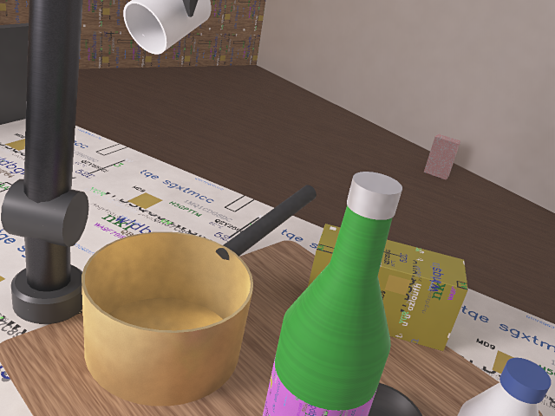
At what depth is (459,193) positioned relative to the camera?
8.755 ft

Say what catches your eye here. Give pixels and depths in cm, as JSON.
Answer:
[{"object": "pot", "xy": [171, 300], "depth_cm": 66.3}, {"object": "bottle", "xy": [339, 316], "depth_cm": 34.4}]

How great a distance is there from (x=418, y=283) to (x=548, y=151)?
2314 mm

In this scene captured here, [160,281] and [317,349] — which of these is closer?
[317,349]

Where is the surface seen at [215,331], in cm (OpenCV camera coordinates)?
(-5.7, 11.4, 50.5)

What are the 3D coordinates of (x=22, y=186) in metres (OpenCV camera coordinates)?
(-0.259, -0.022, 0.554)

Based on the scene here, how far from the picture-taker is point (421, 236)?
2218 millimetres

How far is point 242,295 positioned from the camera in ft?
1.965

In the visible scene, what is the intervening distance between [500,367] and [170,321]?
0.399 metres

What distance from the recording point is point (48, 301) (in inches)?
22.98

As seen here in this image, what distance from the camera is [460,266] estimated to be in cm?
66.6

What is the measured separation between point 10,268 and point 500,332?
632 millimetres

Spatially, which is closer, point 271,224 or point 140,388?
point 140,388

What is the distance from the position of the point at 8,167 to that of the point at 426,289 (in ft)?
2.259

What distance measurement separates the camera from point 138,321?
62.2 centimetres

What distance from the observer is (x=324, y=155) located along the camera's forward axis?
111.12 inches

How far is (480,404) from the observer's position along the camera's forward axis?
394mm

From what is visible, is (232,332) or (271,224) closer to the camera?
(232,332)
